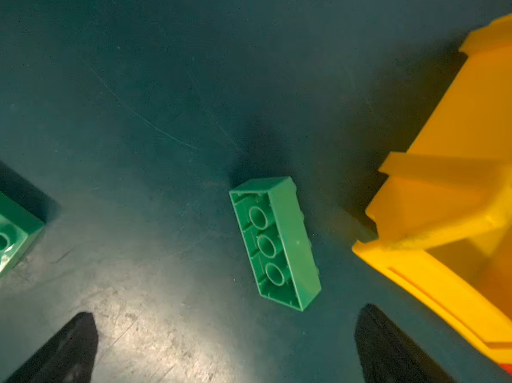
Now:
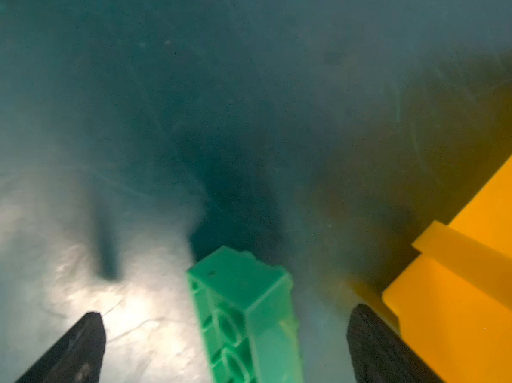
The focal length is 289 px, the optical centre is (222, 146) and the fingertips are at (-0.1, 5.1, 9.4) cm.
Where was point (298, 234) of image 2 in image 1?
[300, 169]
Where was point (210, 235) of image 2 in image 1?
[242, 172]
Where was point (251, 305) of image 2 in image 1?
[271, 188]
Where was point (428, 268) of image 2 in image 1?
[393, 184]
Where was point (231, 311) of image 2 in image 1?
[260, 199]
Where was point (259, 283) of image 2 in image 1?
[274, 180]
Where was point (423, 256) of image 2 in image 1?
[390, 178]
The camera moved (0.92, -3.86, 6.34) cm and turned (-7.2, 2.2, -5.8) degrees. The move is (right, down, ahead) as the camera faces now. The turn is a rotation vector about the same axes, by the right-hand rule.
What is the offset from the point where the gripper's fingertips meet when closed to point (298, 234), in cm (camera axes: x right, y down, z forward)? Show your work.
Match in image 1: (300, 169)
Lens distortion: small
Corrected for the turn = (300, 169) rotated by (7.2, -2.2, 5.8) degrees = (287, 140)
Disparity in y = 140 − 234 = -94 px
Pixels from centre = 140 − 146 = -6 px
Depth = (focal length × move down − pixels from centre × move ahead) / disparity = (289 × (-3.86) − (-6) × 6.34) / (-94) = (-1115.54 − (-38.04)) / (-94) = -1077.5 / (-94) = 11.5 cm
Right of the camera ≈ 3.0 cm
Down from the camera ≈ 3.3 cm
Offset = (right, down, depth) − fingertips = (3.0, 3.3, 11.5) − (-0.1, 5.1, 9.4) = (3.1, -1.8, 2.1) cm
Would the fingertips close on that exact spot? no
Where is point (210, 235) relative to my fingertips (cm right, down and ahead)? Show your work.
Match in image 1: (242, 172)
Lens distortion: small
Corrected for the turn = (242, 172) rotated by (7.2, -2.2, 5.8) degrees = (230, 137)
Disparity in y = 137 − 235 = -98 px
Pixels from centre = 137 − 146 = -9 px
Depth = (focal length × move down − pixels from centre × move ahead) / disparity = (289 × (-3.86) − (-9) × 6.34) / (-98) = (-1115.54 − (-57.06)) / (-98) = -1058.48 / (-98) = 10.8 cm
Right of the camera ≈ -0.5 cm
Down from the camera ≈ 3.1 cm
Offset = (right, down, depth) − fingertips = (-0.5, 3.1, 10.8) − (-0.1, 5.1, 9.4) = (-0.4, -2.0, 1.4) cm
Would the fingertips close on that exact spot? no
